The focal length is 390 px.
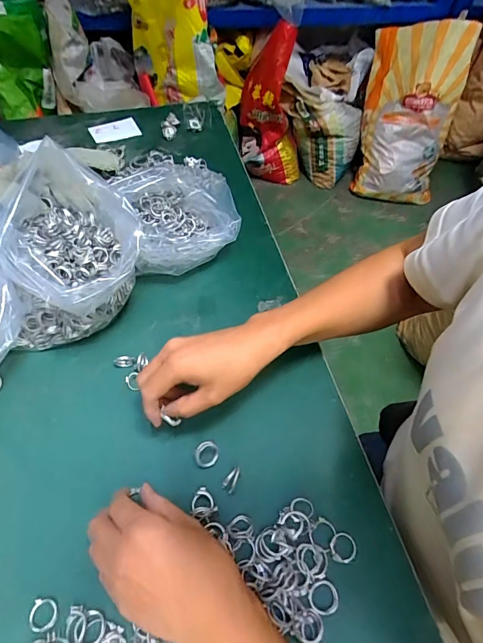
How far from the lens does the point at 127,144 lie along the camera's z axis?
0.639 metres

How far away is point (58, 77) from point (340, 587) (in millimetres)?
1515

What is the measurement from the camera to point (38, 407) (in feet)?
1.262

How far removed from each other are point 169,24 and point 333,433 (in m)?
1.506

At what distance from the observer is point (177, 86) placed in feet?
4.723

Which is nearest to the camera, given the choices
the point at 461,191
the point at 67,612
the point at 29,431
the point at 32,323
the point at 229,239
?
the point at 67,612

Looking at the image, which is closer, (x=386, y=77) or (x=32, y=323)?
(x=32, y=323)

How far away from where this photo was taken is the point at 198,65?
4.343 feet

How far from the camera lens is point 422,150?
1614mm

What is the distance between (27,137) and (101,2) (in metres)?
1.125

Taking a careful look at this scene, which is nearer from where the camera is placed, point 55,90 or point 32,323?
point 32,323

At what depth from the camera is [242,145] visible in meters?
1.691

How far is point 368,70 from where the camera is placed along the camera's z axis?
69.08 inches

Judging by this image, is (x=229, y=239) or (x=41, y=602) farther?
(x=229, y=239)

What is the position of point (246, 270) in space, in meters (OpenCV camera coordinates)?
(0.006, -0.063, 0.483)

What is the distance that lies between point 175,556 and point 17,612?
0.506ft

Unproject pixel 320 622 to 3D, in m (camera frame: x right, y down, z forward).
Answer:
(0.059, 0.226, 0.295)

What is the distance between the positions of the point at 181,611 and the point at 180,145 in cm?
62.0

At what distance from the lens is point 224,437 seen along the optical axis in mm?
379

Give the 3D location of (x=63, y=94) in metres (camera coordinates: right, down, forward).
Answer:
(-0.600, -0.769, 1.330)

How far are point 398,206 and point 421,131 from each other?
12.19 inches

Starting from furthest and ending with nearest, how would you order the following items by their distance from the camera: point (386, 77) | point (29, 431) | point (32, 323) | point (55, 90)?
1. point (386, 77)
2. point (55, 90)
3. point (32, 323)
4. point (29, 431)

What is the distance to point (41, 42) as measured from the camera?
1.266m
